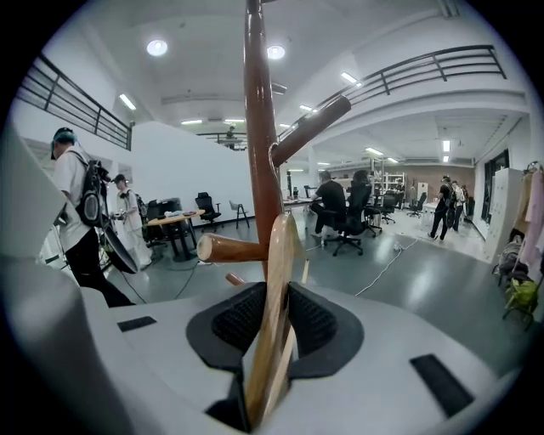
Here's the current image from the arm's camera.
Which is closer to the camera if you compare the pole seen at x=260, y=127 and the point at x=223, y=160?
The pole seen at x=260, y=127 is closest.
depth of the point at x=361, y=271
138.2 cm.
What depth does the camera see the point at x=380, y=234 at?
The point at x=380, y=234 sits about 241.4 cm away.
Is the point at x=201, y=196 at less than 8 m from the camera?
Yes
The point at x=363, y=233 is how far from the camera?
Maybe 256.5 cm.
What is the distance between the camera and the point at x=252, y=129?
The camera is 10.8 cm from the point at x=252, y=129.
